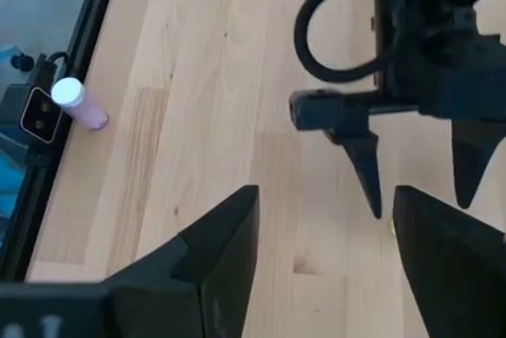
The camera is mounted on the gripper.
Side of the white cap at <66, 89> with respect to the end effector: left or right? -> I'm going with left.
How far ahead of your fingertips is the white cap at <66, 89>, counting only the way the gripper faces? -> About 240 mm along the axis.
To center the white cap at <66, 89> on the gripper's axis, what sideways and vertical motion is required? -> Move the gripper 205 mm left and 25 mm down.
